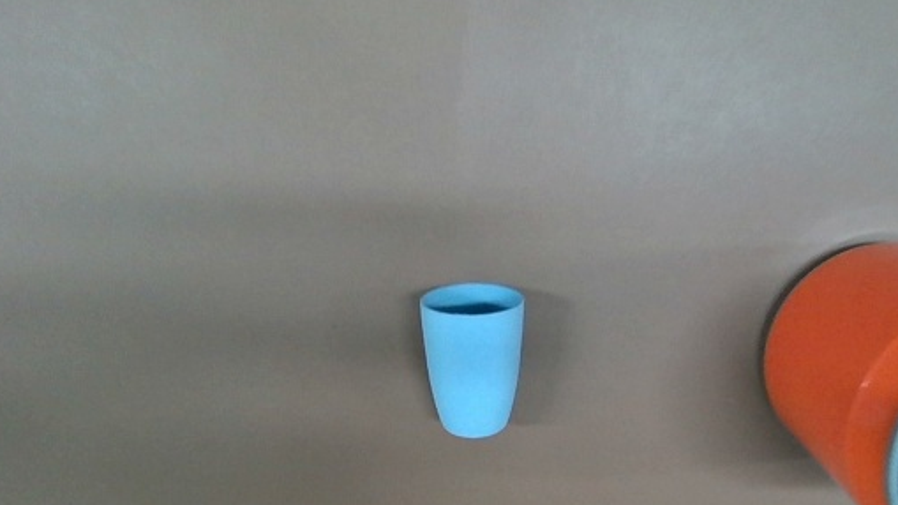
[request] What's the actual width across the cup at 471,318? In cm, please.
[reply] 7.0 cm
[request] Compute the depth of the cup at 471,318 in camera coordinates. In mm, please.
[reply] 492 mm
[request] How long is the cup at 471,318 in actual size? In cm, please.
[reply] 12.1 cm
